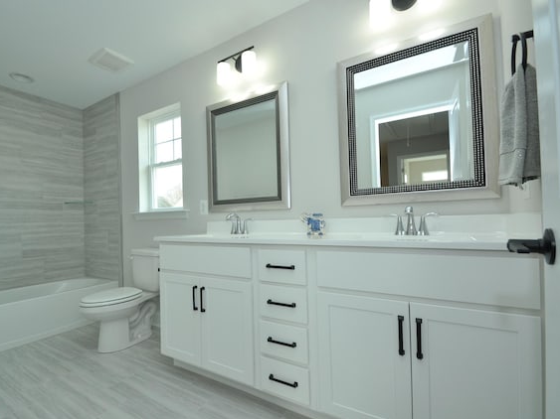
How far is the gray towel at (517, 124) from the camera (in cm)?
87.5
